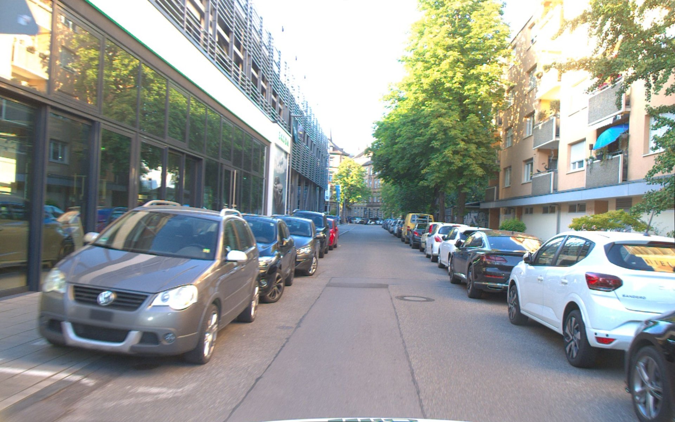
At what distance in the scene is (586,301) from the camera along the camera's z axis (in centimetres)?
634

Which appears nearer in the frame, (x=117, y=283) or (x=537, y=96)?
(x=117, y=283)

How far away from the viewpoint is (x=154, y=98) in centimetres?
3497

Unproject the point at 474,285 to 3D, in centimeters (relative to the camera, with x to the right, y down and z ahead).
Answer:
(269, 152, 1160)

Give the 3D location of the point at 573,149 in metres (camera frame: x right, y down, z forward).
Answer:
(11.52, -2.74, 28.39)

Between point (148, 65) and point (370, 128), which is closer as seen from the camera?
point (148, 65)

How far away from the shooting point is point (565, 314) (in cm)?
693

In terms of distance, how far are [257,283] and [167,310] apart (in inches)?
123

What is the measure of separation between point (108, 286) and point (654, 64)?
45.4 ft

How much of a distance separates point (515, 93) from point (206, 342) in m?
37.7

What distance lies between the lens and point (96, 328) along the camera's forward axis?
16.7 feet

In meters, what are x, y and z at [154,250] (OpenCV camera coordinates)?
(-2.40, 0.52, 7.22)

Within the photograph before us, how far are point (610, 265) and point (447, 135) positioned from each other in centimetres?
2662

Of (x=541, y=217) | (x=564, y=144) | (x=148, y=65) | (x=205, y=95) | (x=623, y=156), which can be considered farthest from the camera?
(x=541, y=217)

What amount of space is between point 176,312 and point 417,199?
58.6 meters

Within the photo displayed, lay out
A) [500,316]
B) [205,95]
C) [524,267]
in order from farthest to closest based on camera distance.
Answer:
1. [205,95]
2. [500,316]
3. [524,267]

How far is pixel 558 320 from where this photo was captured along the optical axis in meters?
7.19

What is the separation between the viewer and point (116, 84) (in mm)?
36240

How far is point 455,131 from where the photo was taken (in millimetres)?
31226

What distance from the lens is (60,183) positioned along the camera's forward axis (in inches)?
1440

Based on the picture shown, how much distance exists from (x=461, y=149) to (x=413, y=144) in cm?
352

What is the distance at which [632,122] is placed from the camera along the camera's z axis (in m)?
21.5

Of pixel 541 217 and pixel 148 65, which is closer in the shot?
pixel 148 65
